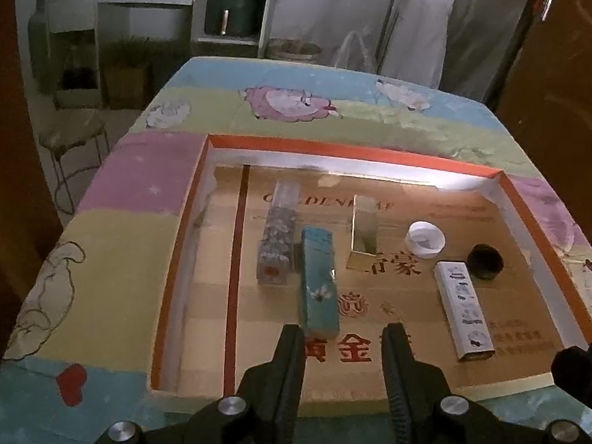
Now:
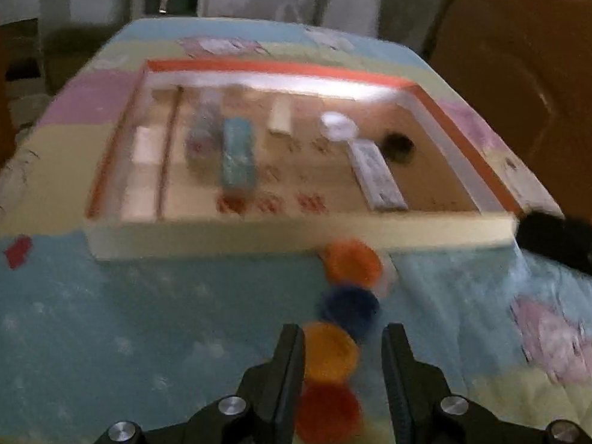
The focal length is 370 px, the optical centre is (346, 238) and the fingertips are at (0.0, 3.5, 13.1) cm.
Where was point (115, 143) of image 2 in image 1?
[176, 263]
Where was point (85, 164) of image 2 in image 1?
[140, 273]
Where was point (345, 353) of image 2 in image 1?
out of view
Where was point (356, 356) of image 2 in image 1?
out of view
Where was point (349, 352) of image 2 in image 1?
out of view
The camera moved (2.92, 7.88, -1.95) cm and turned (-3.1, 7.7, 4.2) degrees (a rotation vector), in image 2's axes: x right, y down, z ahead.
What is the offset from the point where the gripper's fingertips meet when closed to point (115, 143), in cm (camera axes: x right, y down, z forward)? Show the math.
Match in image 1: (176, 263)
Lens distortion: too large to triangulate
Depth by eye ≈ 21.2 cm
Right of the camera ≈ -15.9 cm
Down from the camera ≈ -6.6 cm
From the fingertips = (right, down, depth) − fingertips = (-15.9, -6.6, 21.2) − (0.0, 3.5, 13.1) = (-15.9, -10.1, 8.1) cm
If I closed now, would that point be between the fingertips? no
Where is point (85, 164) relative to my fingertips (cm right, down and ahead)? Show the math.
Match in image 1: (140, 273)
Lens distortion: too large to triangulate
Depth by eye ≈ 22.1 cm
Right of the camera ≈ -19.5 cm
Down from the camera ≈ -5.6 cm
From the fingertips = (right, down, depth) − fingertips = (-19.5, -5.6, 22.1) − (0.0, 3.5, 13.1) = (-19.5, -9.1, 9.0) cm
If I closed now, would that point be between the fingertips? no
